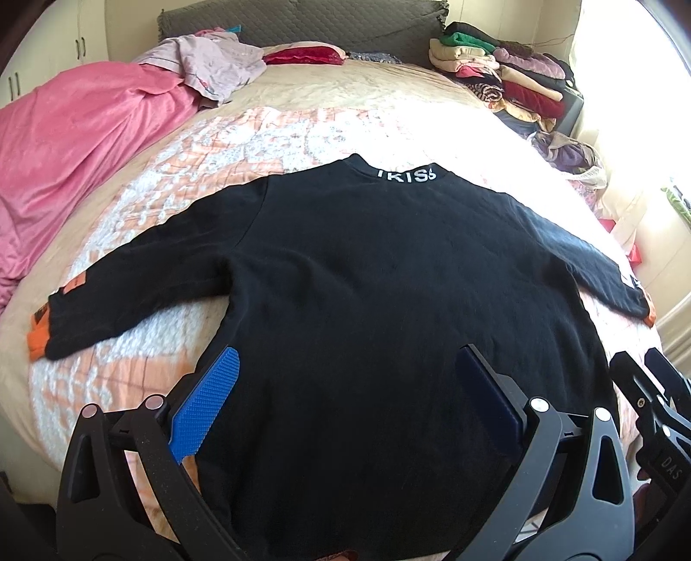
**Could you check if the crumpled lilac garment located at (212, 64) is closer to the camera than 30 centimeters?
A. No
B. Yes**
A

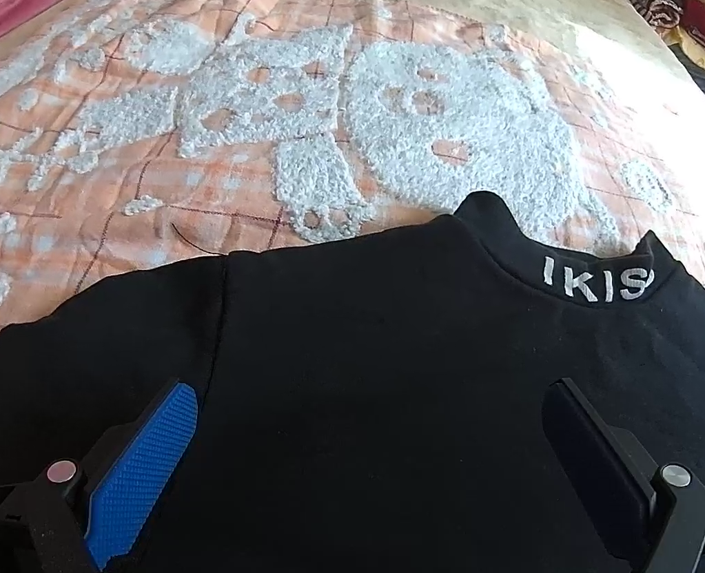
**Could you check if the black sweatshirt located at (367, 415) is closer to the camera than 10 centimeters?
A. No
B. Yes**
A

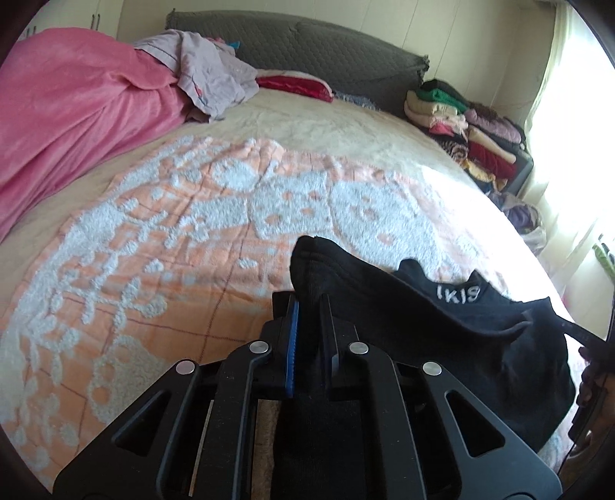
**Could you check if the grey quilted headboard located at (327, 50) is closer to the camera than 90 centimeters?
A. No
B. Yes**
A

